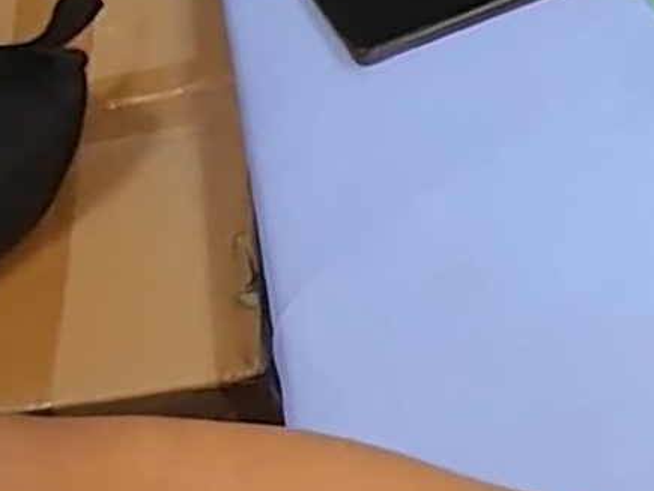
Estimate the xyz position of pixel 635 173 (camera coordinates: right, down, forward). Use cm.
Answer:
(15.0, -3.5, 45.8)

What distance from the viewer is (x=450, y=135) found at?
1.588 ft

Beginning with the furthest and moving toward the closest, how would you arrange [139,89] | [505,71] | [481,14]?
1. [139,89]
2. [481,14]
3. [505,71]

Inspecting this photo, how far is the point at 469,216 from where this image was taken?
0.46m

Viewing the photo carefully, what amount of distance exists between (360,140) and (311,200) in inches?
1.72

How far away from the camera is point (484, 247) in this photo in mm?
453

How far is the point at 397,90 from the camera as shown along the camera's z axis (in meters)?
0.51

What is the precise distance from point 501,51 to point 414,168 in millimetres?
91

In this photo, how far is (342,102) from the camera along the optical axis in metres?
0.52

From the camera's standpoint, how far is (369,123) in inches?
19.71

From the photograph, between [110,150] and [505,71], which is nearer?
[505,71]

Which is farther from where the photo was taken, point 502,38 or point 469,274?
point 502,38

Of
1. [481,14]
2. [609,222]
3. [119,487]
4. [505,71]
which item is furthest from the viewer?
[481,14]

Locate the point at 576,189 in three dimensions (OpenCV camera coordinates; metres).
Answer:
(0.120, -0.027, 0.456)

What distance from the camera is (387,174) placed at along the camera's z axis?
48.0 cm

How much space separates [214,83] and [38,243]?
0.487 ft

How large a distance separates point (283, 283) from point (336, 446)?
11.4cm

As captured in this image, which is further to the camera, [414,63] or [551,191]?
[414,63]

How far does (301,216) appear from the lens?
1.551 feet

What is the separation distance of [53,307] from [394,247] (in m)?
0.19

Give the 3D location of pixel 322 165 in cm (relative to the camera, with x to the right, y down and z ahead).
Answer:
(-0.2, -4.1, 49.0)

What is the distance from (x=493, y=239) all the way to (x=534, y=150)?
5.1cm

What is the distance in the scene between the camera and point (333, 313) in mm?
446
